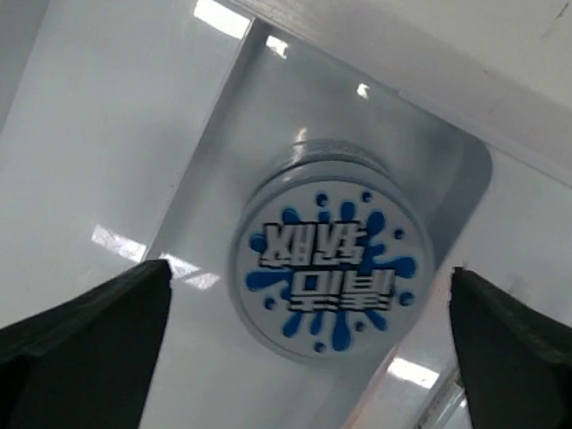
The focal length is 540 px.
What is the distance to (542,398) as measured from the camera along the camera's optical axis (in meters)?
0.082

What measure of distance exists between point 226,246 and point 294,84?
0.076 meters

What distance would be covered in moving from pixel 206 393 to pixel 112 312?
6.24 inches

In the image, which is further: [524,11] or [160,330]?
[524,11]

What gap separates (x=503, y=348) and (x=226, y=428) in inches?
7.68

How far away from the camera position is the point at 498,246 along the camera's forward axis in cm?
23.4

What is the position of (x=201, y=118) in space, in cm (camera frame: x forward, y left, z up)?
(22.6, 3.4, 3.9)

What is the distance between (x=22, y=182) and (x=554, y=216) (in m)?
0.231

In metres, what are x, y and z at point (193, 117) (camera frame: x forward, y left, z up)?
(0.226, 0.038, 0.040)

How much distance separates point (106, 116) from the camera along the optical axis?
0.228 m

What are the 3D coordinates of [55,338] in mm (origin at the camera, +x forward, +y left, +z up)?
(94, 39, -21)

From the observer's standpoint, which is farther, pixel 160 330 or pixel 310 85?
pixel 310 85

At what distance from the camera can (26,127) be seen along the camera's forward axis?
0.760ft

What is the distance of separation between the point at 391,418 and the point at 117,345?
0.180 meters

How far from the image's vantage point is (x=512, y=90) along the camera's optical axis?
0.720 ft

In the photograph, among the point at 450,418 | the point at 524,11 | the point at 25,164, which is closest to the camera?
the point at 524,11

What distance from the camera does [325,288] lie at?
0.547 feet

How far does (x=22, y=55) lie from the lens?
0.224 metres

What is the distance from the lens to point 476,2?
212 millimetres

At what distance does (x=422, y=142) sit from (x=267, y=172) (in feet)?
0.218

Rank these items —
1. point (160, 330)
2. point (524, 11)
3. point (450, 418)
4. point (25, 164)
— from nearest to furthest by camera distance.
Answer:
1. point (160, 330)
2. point (524, 11)
3. point (25, 164)
4. point (450, 418)

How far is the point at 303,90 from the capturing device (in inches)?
8.67
